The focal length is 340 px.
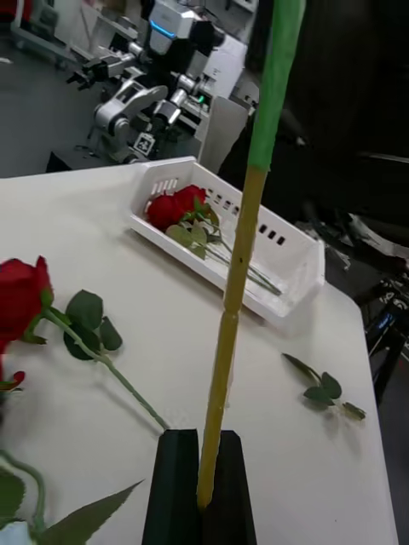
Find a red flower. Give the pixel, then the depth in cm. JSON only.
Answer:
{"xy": [17, 294], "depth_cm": 30.6}

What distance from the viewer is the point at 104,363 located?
347 millimetres

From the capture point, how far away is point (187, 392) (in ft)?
1.29

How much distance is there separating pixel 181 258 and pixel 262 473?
0.34 metres

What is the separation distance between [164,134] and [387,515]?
1.92 metres

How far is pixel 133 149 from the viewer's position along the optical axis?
2.14m

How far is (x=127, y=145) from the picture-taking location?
6.873ft

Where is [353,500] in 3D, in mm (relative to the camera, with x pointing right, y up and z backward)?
(175, -266, -384)

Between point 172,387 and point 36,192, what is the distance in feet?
1.34

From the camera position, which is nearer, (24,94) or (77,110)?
(24,94)

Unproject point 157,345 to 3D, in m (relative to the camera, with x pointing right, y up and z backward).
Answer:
(-0.058, -0.093, -0.427)

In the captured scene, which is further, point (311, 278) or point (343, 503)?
point (311, 278)

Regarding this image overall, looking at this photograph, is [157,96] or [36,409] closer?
[36,409]

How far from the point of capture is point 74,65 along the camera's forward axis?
5.30 meters

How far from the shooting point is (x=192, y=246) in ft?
2.06

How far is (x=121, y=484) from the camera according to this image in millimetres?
279

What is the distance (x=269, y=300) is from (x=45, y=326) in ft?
1.37

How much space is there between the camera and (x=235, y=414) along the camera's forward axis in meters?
0.40
